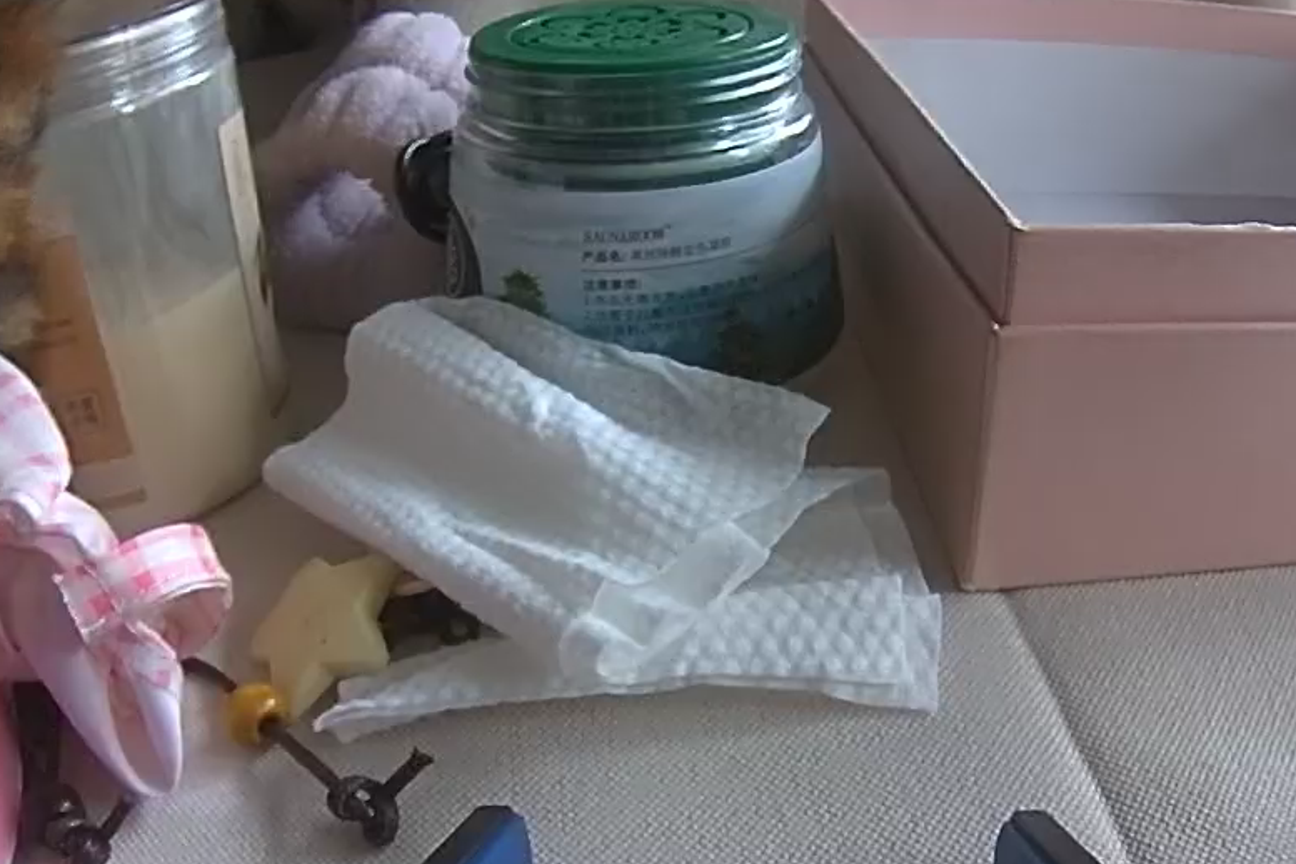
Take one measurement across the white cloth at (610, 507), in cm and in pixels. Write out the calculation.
Physical span ≈ 9.6 cm
Endpoints: (328, 520), (887, 495)
Span in the image = √((887 - 328)² + (520 - 495)²) = 560 px
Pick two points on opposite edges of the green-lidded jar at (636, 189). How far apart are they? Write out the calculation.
Physical span ≈ 7.2 cm
Endpoints: (447, 189), (823, 189)
Span in the image = 823 - 447 = 376 px
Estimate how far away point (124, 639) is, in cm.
16.0
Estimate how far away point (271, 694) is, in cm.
18.4
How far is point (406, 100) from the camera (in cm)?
26.3
